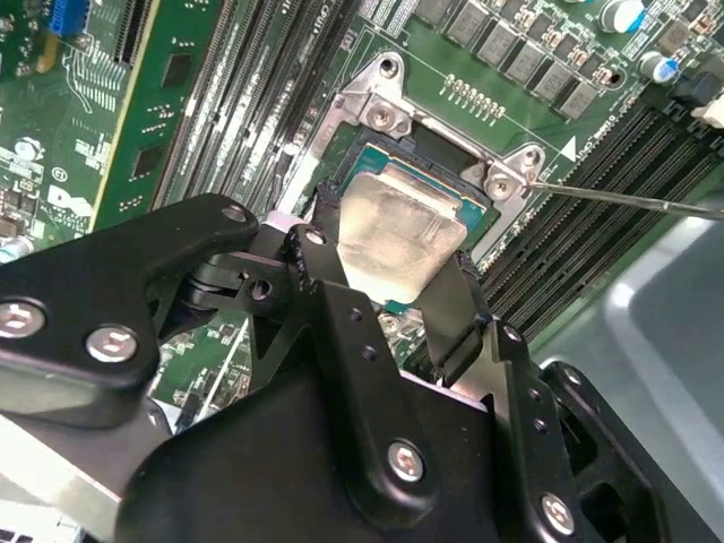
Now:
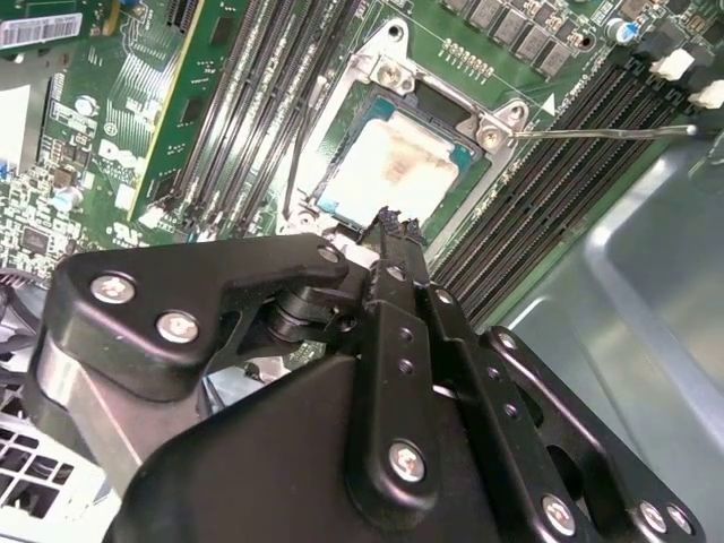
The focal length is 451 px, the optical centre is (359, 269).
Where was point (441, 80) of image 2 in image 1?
[443, 122]
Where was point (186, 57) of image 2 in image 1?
[130, 104]
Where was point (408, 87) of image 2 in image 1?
[404, 130]
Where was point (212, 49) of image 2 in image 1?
[165, 91]
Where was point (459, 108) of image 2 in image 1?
[465, 153]
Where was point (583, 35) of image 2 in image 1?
[611, 71]
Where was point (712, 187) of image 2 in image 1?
out of view
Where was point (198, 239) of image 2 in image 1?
hidden
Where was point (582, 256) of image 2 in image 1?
[601, 314]
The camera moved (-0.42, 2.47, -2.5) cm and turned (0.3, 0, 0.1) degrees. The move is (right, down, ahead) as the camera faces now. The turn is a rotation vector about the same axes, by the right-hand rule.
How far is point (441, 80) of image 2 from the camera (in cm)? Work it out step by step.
In image 1: (443, 122)
Lens distortion: small
Without the rotation = (443, 122) rotated by (-0.3, 0, -0.1) degrees = (443, 124)
Shift in y = 124 − 80 = 44 px
Pixels from centre = 124 − 269 = -145 px
Depth = (focal length × move down − pixels from centre × move ahead) / shift = (451 × 2.47 − (-145) × (-2.5)) / 44 = (1113.97 − 362.5) / 44 = 751.47 / 44 = 17.1 cm
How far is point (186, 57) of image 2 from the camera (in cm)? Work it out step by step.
In image 1: (130, 104)
Lens distortion: small
Without the rotation = (130, 104) rotated by (-0.3, 0, -0.1) degrees = (130, 107)
Shift in x = 130 − 186 = -56 px
Pixels from centre = 130 − 359 = -229 px
Depth = (focal length × move right − pixels from centre × move ahead) / shift = (451 × (-0.42) − (-229) × (-2.5)) / (-56) = (-189.42 − 572.5) / (-56) = -761.92 / (-56) = 13.6 cm
